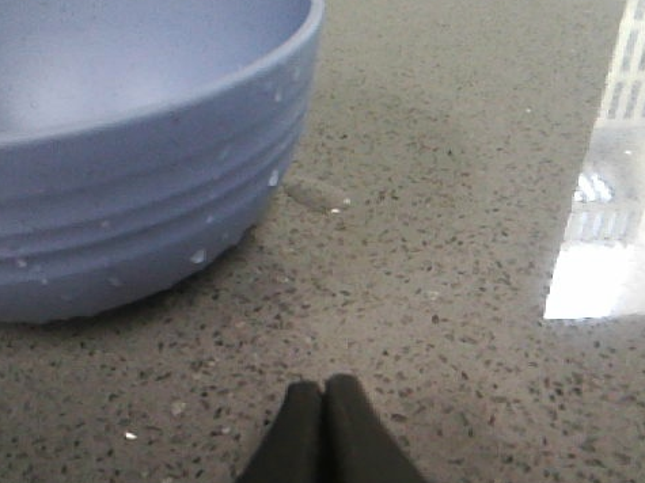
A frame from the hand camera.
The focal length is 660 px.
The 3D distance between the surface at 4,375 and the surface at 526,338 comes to 13.4 cm.
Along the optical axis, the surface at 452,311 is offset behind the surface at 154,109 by 6.6 cm.
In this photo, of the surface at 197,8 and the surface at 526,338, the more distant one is the surface at 197,8.
